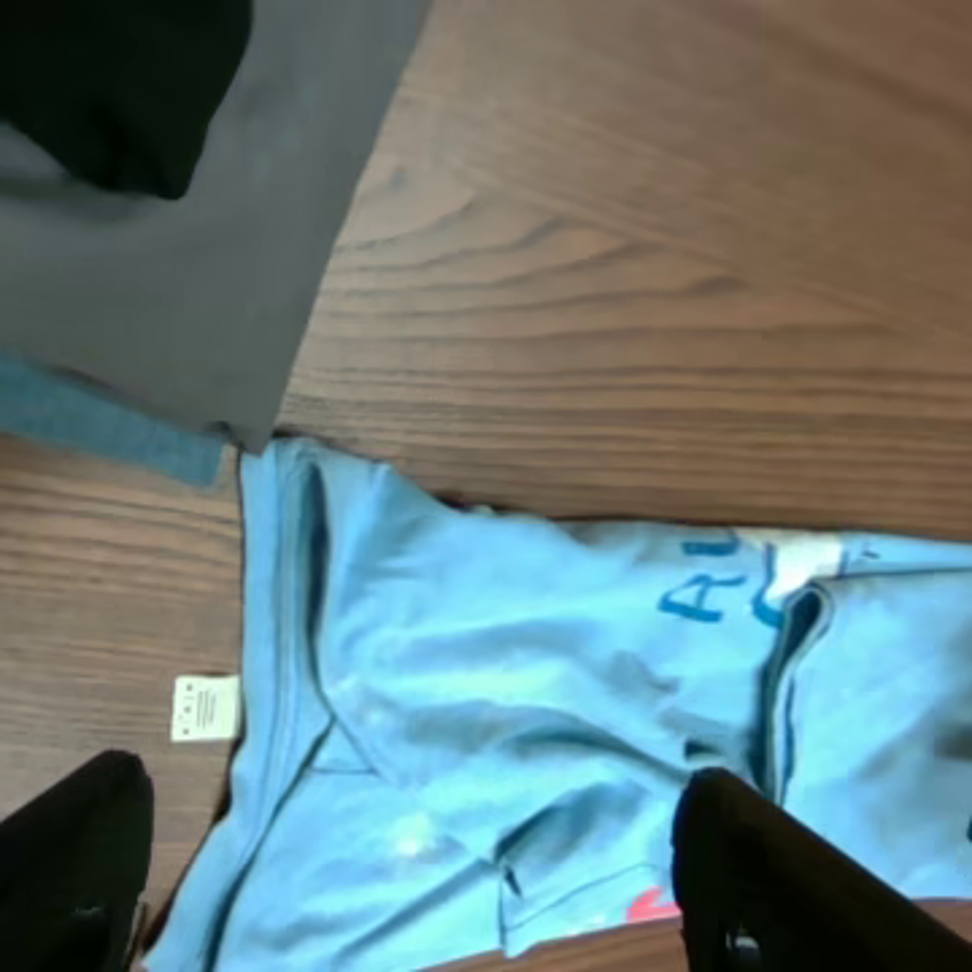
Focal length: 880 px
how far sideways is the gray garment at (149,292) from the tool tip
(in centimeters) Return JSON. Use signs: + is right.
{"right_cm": -6.5}
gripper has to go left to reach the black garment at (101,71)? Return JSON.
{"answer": true}
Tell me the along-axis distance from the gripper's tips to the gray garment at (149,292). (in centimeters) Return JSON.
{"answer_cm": 14.0}
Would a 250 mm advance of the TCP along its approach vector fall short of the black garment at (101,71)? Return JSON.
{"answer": false}
